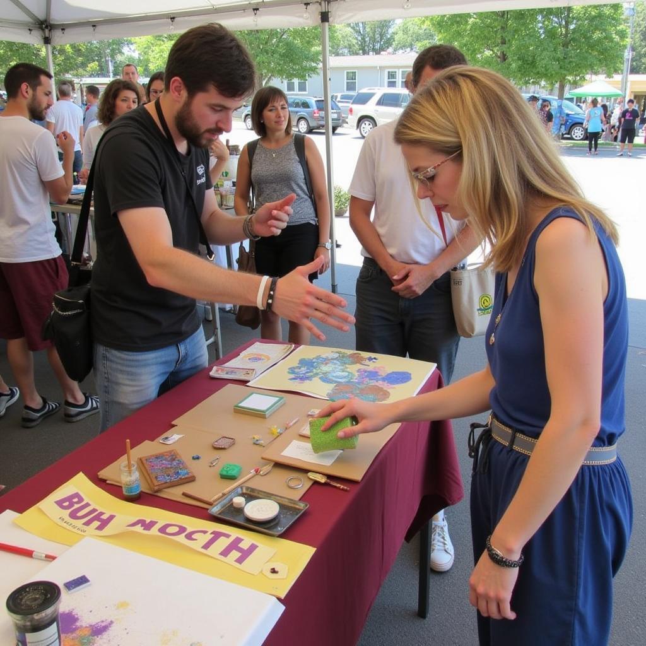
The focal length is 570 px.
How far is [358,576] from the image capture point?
3.71 feet

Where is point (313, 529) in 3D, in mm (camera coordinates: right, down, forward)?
(-17, 355, 986)

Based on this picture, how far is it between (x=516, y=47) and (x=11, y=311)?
13.4 m

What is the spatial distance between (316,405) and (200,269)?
1.48 feet

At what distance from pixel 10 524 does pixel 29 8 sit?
5403mm

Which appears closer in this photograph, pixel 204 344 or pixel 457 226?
pixel 204 344

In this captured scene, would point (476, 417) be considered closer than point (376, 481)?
No

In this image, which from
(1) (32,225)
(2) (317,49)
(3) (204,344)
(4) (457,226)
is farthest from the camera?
(2) (317,49)

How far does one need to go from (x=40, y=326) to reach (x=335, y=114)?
15391 millimetres

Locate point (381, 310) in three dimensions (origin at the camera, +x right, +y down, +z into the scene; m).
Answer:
(0.21, -0.05, 2.09)

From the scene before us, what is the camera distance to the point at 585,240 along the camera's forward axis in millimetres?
876

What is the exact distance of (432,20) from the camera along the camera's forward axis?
12.8m

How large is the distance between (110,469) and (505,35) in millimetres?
14479

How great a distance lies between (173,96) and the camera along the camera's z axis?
4.70 ft

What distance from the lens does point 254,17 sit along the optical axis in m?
4.34

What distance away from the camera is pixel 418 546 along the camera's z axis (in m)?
2.16

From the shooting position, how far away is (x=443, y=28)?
42.7ft

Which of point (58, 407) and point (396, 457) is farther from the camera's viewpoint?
point (58, 407)

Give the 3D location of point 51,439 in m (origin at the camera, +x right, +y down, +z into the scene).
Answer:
(-1.39, 0.60, 2.93)

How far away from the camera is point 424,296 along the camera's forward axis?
2.03 meters

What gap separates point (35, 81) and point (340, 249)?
12.1 feet

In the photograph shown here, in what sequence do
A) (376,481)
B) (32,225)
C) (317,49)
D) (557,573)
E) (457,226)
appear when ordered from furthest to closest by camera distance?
(317,49)
(32,225)
(457,226)
(376,481)
(557,573)

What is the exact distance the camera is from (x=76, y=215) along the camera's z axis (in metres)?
4.70
